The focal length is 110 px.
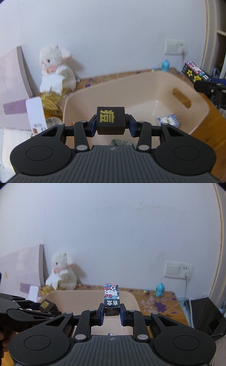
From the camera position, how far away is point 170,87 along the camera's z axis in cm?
28.2

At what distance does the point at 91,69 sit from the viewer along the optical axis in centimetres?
51.8

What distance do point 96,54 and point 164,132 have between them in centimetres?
46.9

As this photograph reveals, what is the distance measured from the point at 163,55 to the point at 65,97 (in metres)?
0.533

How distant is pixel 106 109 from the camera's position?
0.139 meters

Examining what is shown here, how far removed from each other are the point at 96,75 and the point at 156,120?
37.7 centimetres

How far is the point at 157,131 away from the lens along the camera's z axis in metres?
0.091

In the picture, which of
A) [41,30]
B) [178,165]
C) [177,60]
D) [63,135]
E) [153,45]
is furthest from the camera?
[177,60]

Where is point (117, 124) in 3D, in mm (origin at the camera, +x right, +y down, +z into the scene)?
(4, 39, 123)

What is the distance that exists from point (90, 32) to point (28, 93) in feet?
1.474

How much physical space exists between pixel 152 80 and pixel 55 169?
315 mm

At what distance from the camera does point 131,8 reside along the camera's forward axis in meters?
0.360

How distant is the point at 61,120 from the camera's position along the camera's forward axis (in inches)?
12.64

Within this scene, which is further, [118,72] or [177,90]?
[118,72]

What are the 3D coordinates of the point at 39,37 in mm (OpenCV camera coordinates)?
(-352, -260, 364)

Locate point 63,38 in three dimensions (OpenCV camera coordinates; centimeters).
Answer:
(-23.1, -24.6, 39.7)

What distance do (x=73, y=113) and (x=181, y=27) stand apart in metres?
0.664

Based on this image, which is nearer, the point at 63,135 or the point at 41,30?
the point at 63,135

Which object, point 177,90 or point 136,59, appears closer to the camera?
point 177,90

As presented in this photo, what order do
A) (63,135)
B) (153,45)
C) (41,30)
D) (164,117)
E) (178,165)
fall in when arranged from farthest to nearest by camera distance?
(153,45), (41,30), (164,117), (63,135), (178,165)

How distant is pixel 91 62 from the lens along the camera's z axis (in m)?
0.495

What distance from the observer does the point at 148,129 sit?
8.6 cm

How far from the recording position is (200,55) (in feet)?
1.759
